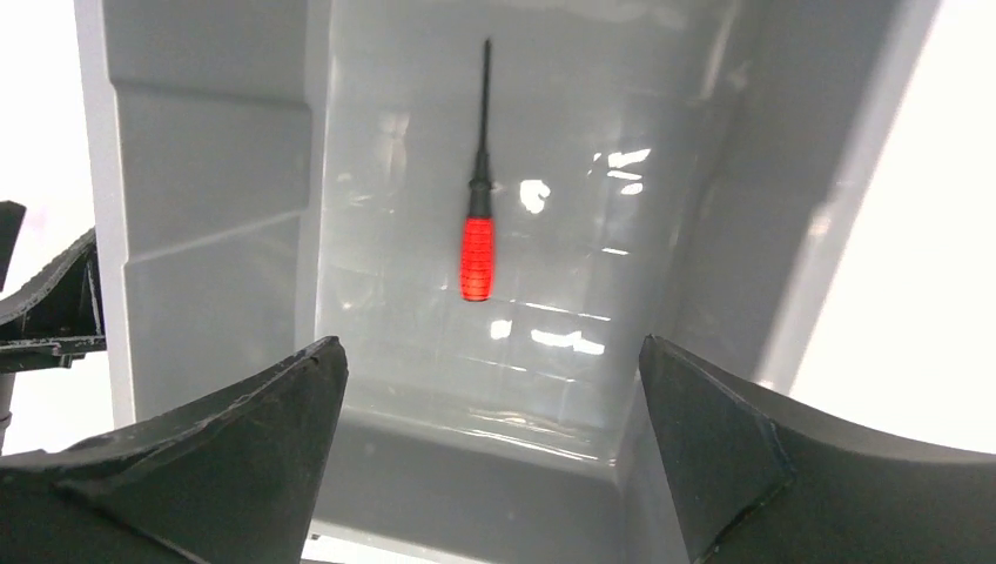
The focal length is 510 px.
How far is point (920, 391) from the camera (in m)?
0.346
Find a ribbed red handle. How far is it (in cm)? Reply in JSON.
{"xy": [478, 229], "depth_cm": 34.0}
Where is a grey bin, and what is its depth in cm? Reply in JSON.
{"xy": [690, 112], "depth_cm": 31.6}
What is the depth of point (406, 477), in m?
0.381
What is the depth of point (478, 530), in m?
0.355
